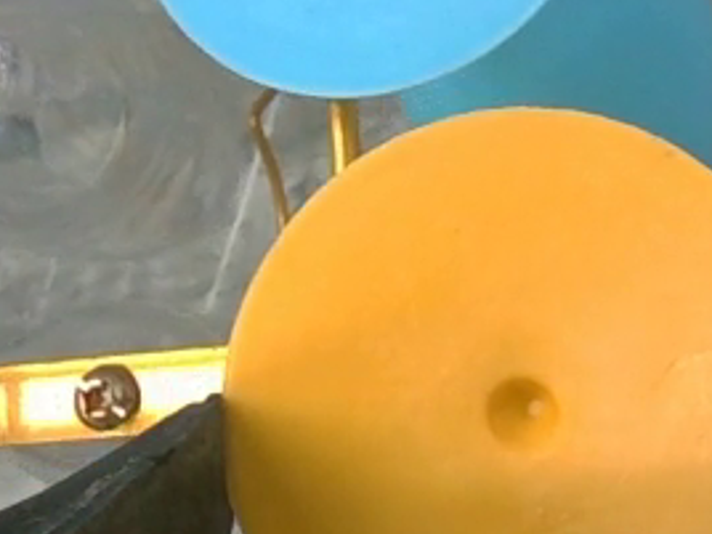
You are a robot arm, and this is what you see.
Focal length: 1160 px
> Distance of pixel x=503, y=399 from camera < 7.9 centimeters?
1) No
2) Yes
1
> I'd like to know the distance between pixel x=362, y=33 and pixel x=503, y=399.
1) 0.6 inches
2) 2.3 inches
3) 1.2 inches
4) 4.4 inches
2
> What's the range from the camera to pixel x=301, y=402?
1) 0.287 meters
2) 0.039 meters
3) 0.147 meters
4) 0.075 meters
3
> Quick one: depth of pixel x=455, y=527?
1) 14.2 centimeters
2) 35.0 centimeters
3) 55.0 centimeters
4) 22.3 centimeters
1
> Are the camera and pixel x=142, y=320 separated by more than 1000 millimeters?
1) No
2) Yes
1
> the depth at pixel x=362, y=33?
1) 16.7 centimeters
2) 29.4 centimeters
1
